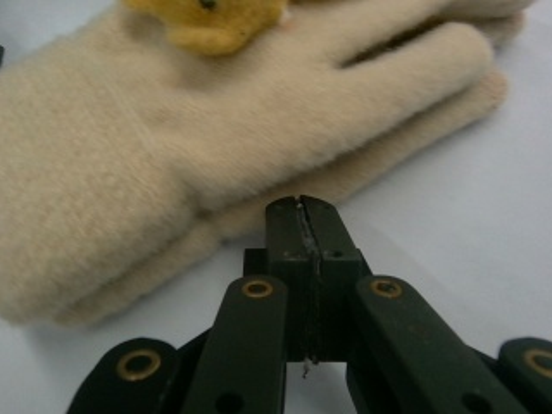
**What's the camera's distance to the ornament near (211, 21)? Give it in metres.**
0.097

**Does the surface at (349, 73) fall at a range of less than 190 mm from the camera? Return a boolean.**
true

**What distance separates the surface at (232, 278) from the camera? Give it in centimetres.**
11.3

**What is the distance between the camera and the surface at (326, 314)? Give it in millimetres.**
74

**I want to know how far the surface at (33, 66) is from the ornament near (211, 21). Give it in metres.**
0.061

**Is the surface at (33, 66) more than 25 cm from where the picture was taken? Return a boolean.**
false

